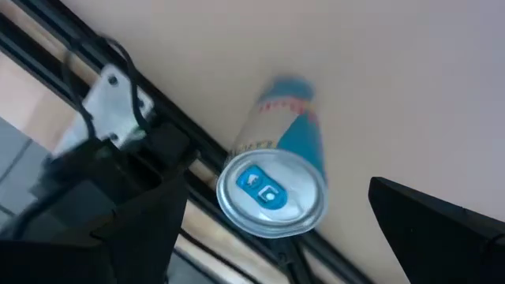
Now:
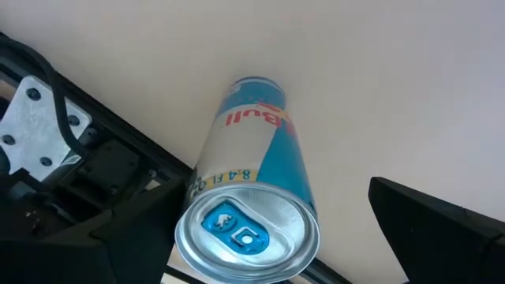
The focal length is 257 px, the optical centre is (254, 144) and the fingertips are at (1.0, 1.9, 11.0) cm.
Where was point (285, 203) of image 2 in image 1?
[300, 169]
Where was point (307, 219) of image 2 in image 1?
[317, 184]
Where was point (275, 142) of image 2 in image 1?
[295, 125]
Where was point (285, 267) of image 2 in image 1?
[298, 226]
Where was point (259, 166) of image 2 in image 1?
[279, 139]
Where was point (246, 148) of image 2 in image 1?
[272, 126]
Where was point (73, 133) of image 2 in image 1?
[141, 113]
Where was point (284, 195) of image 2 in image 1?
[299, 161]
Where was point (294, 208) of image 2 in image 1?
[307, 174]
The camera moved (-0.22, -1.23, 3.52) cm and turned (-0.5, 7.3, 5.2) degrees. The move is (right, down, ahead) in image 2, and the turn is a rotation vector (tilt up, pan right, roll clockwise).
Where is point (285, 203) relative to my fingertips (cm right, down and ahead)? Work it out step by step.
In image 1: (300, 169)
Lens distortion: small
Without the rotation = (300, 169) rotated by (0.5, -7.3, -5.2) degrees = (269, 164)
Disparity in y = 164 - 203 = -39 px
Pixels from centre = 164 - 144 = 20 px
Depth = (focal length * move down - pixels from centre * move ahead) / disparity = (257 * (-1.23) - 20 * 3.52) / (-39) = (-316.11 - 70.4) / (-39) = -386.51 / (-39) = 9.9 cm
Right of the camera = (x - centre x) * depth / focal length = (285 - 254) * 9.9 / 257 = 1.2 cm
Down from the camera = (y - centre y) * depth / focal length = (203 - 144) * 9.9 / 257 = 2.3 cm
Offset = (right, down, depth) - fingertips = (1.2, 2.3, 9.9) - (1.0, 1.9, 11.0) = (0.2, 0.4, -1.1) cm
Is that point where the fingertips would close? yes
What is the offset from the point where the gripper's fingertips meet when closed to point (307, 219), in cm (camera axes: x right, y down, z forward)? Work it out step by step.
In image 1: (317, 184)
Lens distortion: small
Without the rotation = (317, 184) rotated by (0.5, -7.3, -5.2) degrees = (286, 177)
Disparity in y = 177 - 219 = -42 px
Pixels from centre = 177 - 144 = 33 px
Depth = (focal length * move down - pixels from centre * move ahead) / disparity = (257 * (-1.23) - 33 * 3.52) / (-42) = (-316.11 - 116.16) / (-42) = -432.27 / (-42) = 10.3 cm
Right of the camera = (x - centre x) * depth / focal length = (307 - 254) * 10.3 / 257 = 2.1 cm
Down from the camera = (y - centre y) * depth / focal length = (219 - 144) * 10.3 / 257 = 3.0 cm
Offset = (right, down, depth) - fingertips = (2.1, 3.0, 10.3) - (1.0, 1.9, 11.0) = (1.1, 1.1, -0.7) cm
Is that point where the fingertips would close? yes
